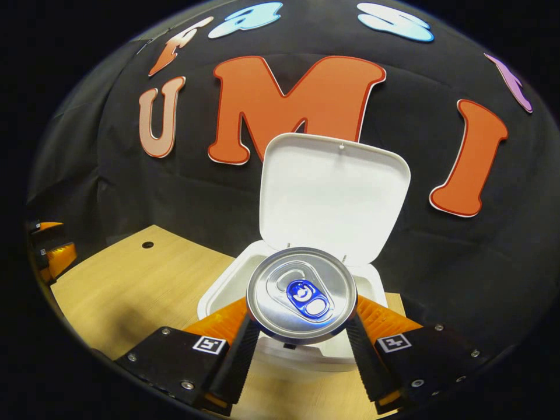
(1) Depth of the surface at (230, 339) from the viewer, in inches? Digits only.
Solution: 3.0
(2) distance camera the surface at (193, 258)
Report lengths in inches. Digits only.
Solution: 23.0
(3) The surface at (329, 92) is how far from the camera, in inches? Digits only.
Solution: 10.0
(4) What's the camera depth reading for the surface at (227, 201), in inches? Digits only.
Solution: 18.9
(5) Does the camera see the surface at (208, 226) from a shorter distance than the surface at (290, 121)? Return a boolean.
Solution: false
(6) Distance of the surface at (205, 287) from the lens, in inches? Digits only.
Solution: 18.6
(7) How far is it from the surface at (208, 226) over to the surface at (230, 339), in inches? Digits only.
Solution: 21.0
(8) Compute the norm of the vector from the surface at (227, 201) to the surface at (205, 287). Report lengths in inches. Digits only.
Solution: 11.3
